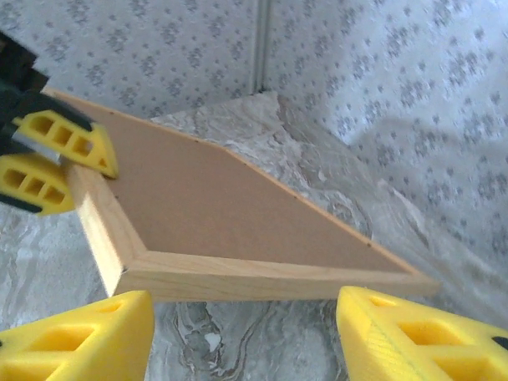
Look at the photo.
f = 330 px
aligned with the board @ (x=193, y=226) within 0.025 m?
A. No
B. Yes
Answer: A.
Approach-axis distance from fingertips to the board @ (x=193, y=226), please.
A. 0.102 m
B. 0.183 m
Answer: A.
